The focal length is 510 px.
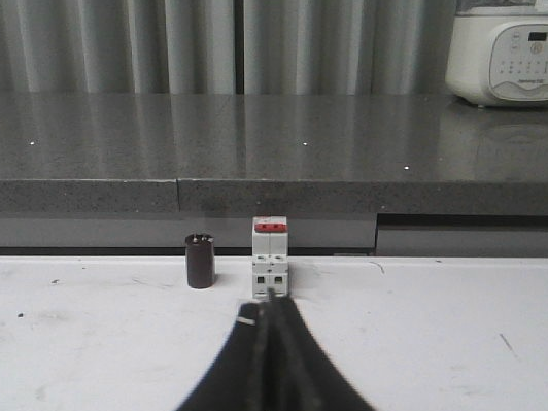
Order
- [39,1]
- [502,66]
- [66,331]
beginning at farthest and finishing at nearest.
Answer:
1. [39,1]
2. [502,66]
3. [66,331]

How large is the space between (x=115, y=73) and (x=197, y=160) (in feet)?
1.658

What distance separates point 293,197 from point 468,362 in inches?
9.79

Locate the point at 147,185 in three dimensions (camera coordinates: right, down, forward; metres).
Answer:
(-0.143, -0.022, 0.570)

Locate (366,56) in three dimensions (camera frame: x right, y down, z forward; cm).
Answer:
(18.7, -30.4, 103.7)

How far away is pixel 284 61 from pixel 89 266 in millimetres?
619

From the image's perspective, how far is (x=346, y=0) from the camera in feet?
3.290

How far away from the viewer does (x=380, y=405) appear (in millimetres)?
383

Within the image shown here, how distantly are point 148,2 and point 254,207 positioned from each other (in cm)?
61.7

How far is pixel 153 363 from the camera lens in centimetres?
42.4

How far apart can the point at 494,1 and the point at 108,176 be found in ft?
2.736

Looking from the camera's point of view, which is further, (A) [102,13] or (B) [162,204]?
(A) [102,13]

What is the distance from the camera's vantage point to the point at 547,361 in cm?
43.4

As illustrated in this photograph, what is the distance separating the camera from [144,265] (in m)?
0.581

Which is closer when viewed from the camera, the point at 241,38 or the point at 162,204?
the point at 162,204

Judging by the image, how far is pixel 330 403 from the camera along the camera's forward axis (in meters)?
0.074

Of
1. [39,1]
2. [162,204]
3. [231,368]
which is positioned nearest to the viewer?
[231,368]

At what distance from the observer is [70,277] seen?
55.3 centimetres

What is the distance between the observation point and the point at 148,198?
0.577m

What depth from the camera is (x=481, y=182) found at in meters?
0.572

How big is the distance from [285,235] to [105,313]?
0.629 ft

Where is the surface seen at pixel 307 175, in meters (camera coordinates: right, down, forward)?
(0.039, -0.035, 0.590)

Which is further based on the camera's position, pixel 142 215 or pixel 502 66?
pixel 502 66
